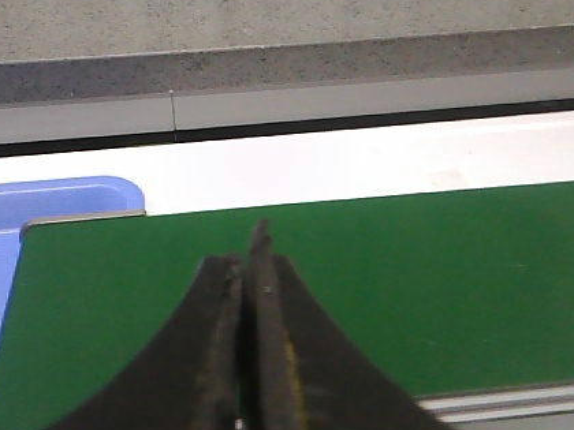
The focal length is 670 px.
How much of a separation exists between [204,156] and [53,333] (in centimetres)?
26.5

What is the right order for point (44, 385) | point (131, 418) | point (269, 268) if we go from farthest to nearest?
point (44, 385) > point (269, 268) > point (131, 418)

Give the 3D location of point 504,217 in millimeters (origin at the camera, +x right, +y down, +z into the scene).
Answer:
(137, 1, 435)

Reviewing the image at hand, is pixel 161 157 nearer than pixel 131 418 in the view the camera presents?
No

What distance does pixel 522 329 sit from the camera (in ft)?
1.213

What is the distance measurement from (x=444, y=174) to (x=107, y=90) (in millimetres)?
296

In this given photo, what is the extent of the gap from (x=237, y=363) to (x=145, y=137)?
0.533 metres

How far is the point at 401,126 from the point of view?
63.3cm

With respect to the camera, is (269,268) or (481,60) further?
(481,60)

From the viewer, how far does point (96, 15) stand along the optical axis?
0.594 metres

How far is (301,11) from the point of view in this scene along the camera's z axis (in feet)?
1.983

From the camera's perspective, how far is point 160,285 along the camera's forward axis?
387 mm

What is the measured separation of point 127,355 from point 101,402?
0.292m

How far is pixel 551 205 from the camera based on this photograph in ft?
1.456

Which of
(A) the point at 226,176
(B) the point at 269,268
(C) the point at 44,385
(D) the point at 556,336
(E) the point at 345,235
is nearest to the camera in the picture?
(B) the point at 269,268

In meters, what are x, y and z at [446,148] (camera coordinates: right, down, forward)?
(0.142, -0.060, 0.606)

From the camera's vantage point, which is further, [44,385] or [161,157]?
[161,157]

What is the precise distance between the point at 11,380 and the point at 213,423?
30.3 cm

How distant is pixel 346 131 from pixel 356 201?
0.195m

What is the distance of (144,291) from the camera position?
1.262ft

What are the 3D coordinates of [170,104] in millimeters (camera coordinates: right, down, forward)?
(-105, -99, 590)

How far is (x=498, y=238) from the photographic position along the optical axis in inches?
16.57

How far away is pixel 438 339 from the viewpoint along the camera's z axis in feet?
1.194
